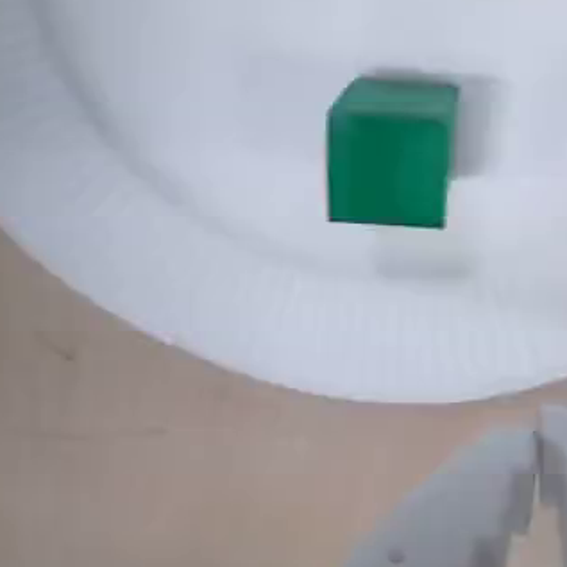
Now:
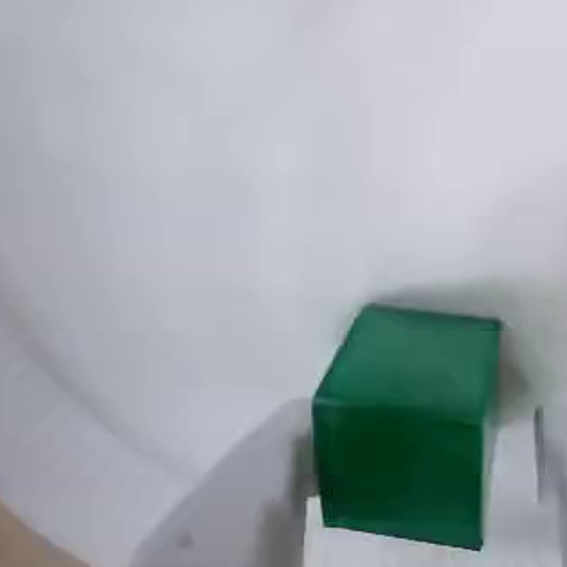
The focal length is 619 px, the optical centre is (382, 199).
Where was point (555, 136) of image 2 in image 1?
out of view
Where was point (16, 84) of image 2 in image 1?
out of view
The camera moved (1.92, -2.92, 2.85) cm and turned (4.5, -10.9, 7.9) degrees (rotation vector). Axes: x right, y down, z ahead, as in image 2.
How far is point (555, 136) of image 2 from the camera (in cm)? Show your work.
In image 1: out of view, so can't triangulate
Depth ≈ 7.5 cm
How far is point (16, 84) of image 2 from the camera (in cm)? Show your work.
In image 1: out of view, so can't triangulate
Depth ≈ 8.7 cm
